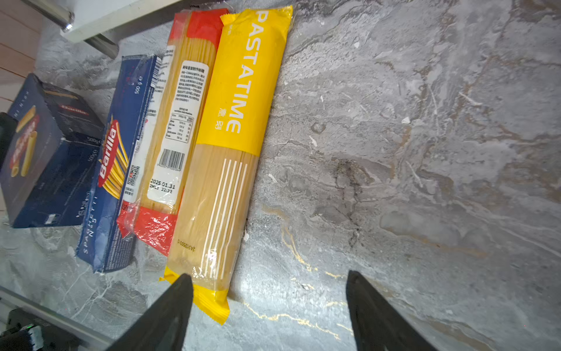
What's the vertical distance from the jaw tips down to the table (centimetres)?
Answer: I'd estimate 10.1 cm.
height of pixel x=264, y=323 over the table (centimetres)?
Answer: Its height is 0.0 cm.
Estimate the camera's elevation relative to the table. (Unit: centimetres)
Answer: The camera is at 19.5 cm.
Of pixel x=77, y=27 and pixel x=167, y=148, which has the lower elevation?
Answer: Pixel x=167, y=148 is lower.
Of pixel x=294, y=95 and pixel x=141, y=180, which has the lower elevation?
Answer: Pixel x=294, y=95 is lower.
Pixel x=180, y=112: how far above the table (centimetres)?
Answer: Its height is 2.8 cm.
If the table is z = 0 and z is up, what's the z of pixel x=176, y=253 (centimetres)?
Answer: Its height is 3.0 cm.
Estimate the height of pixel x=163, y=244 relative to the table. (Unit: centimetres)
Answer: It's 2.1 cm up.
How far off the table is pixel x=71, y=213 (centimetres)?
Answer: It's 2.3 cm up.
